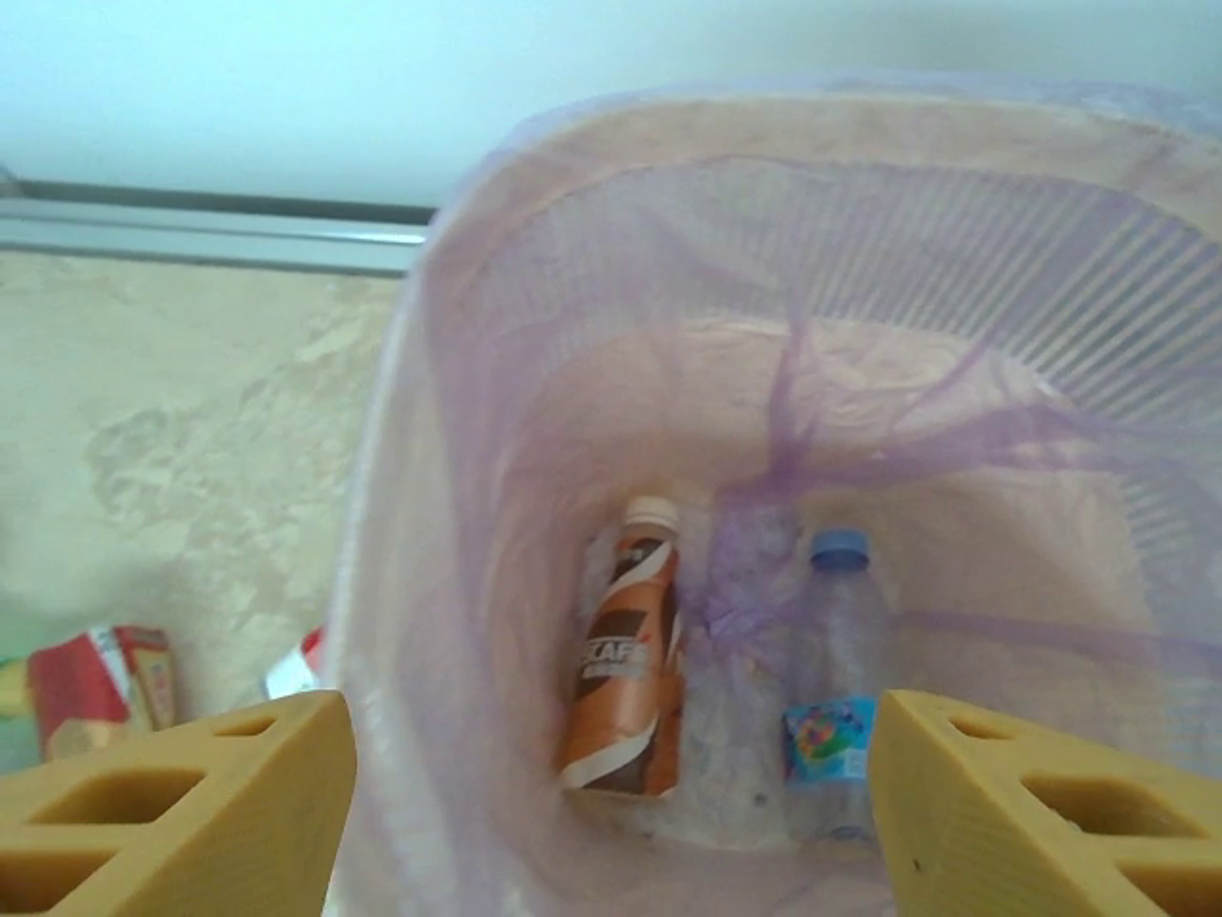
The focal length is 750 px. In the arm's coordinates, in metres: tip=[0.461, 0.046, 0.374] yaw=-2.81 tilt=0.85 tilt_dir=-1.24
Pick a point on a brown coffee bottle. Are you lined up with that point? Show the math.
Brown coffee bottle: at (627, 661)
Going straight down, the gripper lands at: (612, 748)
Gap right in the image: about 0.007 m
Gap up in the image: about 0.042 m
Image right, in the arm's axes = (cos(yaw), sin(yaw)) = (cos(-2.81), sin(-2.81)) = (-0.946, -0.326)
Image up, in the arm's axes = (-sin(yaw), cos(yaw)) = (0.326, -0.946)
Move = gap right * image right + gap up * image up = 0.007 * (-0.946, -0.326) + 0.042 * (0.326, -0.946) = (0.007, -0.042) m
Target = tip + move = (0.461, 0.046) + (0.007, -0.042) = (0.468, 0.004) m
Distance to move = sqrt(0.007^2 + (-0.042)^2) = 0.043 m
Lined up (within 0.02 m)? 0.043 >= 0.02, so no
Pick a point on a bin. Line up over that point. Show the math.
Bin: at (411, 478)
Going straight down, the gripper lands at: (612, 748)
Gap right in the image: about -0.048 m
Gap up in the image: about 0.058 m
Image right, in the arm's axes = (cos(yaw), sin(yaw)) = (cos(-2.81), sin(-2.81)) = (-0.946, -0.326)
Image up, in the arm's axes = (-sin(yaw), cos(yaw)) = (0.326, -0.946)
Move = gap right * image right + gap up * image up = -0.048 * (-0.946, -0.326) + 0.058 * (0.326, -0.946) = (0.064, -0.039) m
Target = tip + move = (0.461, 0.046) + (0.064, -0.039) = (0.525, 0.007) m
Distance to move = sqrt(0.064^2 + (-0.039)^2) = 0.075 m
Lined up before moving (within 0.02 m)? 0.075 >= 0.02, so no
